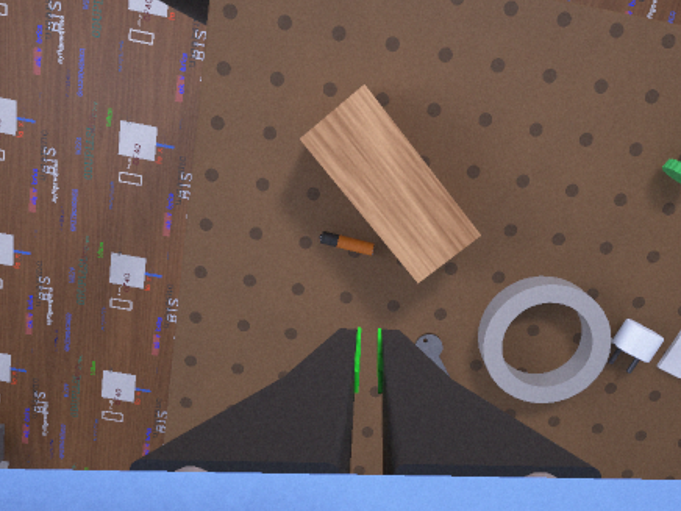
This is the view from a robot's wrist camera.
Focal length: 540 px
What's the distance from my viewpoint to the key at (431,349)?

~474 mm.

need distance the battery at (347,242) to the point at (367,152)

~92 mm.

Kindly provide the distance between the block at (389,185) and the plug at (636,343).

~253 mm.

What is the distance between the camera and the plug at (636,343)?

~441 mm.

